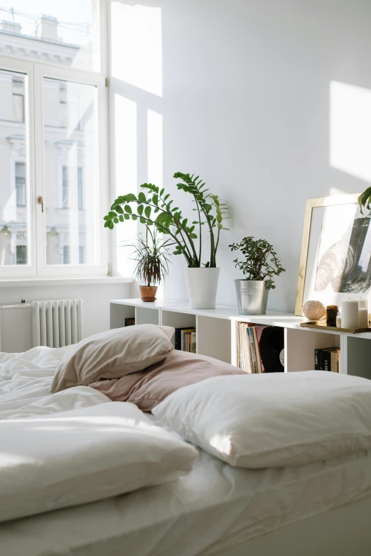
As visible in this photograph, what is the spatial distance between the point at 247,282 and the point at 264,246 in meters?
0.24

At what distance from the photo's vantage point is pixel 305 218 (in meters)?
2.72

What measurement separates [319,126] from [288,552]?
2.07 m

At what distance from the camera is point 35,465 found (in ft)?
3.23

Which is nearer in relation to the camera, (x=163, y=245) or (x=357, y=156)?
(x=357, y=156)

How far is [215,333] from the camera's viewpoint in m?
3.02

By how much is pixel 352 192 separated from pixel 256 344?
84 centimetres

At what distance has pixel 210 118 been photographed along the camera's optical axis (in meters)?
3.42

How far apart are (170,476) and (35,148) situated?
3.60m

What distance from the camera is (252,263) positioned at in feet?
9.31

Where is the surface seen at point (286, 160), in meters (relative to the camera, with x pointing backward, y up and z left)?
(-2.88, 0.62, -0.53)

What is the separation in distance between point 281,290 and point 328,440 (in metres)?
1.73

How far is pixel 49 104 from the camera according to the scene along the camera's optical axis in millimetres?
4305

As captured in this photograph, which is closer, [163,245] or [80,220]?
[163,245]

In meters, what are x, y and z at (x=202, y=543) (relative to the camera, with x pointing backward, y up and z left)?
(-1.04, -0.51, -0.03)

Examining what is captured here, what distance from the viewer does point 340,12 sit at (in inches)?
100

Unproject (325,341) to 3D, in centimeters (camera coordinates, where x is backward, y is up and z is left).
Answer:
(-253, -29, -65)

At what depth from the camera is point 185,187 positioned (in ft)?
10.4

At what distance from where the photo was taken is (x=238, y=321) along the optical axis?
106 inches

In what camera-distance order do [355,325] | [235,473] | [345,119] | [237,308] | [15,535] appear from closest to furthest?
[15,535] → [235,473] → [355,325] → [345,119] → [237,308]

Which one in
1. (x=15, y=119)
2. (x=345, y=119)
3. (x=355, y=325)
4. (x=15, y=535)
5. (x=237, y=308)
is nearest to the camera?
(x=15, y=535)

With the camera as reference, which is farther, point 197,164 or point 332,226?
point 197,164

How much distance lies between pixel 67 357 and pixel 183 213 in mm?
1933
